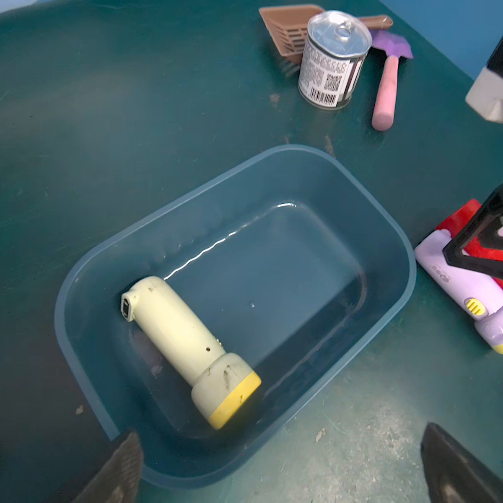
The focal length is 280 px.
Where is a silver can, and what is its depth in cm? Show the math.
Pixel: (338, 40)
Edge pixels: (303, 49), (359, 70)
Apparent size = sqrt((359 - 303)^2 + (70 - 49)^2) = 60 px
Real size ≈ 6.8 cm
Distance = focal length * real size / apparent size = 280 * 6.8 / 60 = 31.7 cm
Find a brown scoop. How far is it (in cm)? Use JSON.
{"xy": [285, 19], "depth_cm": 37.7}
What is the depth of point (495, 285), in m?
0.264
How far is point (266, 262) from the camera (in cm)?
27.2
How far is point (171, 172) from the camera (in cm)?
29.2
